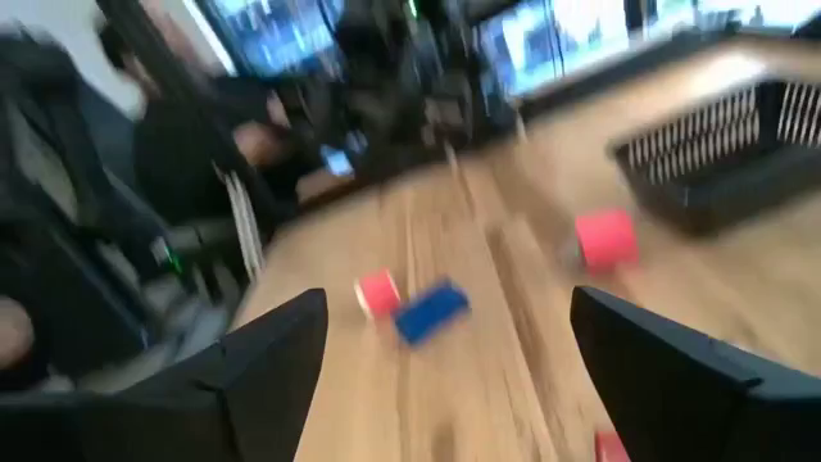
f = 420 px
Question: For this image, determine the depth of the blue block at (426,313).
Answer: 35.1 centimeters

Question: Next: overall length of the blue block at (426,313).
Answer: 6.3 centimeters

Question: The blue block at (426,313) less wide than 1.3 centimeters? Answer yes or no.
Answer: No

